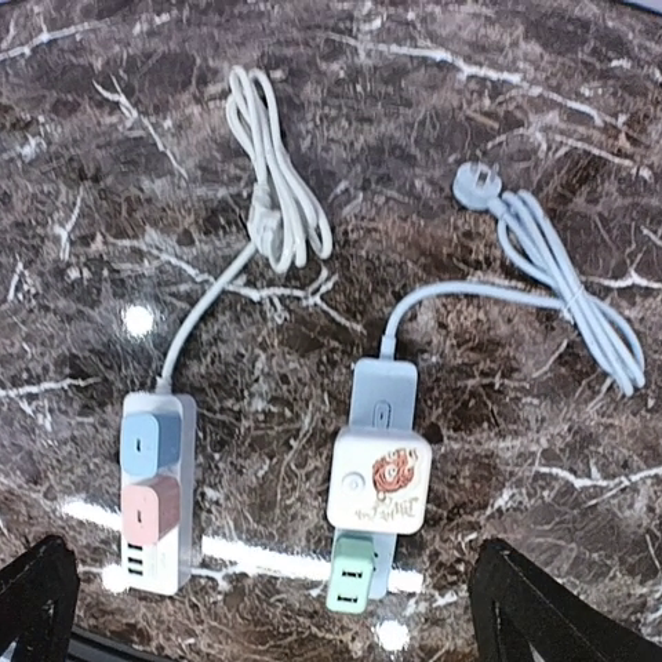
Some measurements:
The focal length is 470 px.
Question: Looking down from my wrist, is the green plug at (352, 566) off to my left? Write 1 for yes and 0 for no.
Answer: 0

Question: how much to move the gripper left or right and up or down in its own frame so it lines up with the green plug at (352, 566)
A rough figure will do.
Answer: right 5 centimetres, down 15 centimetres

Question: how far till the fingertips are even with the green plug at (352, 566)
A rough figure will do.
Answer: 11 centimetres

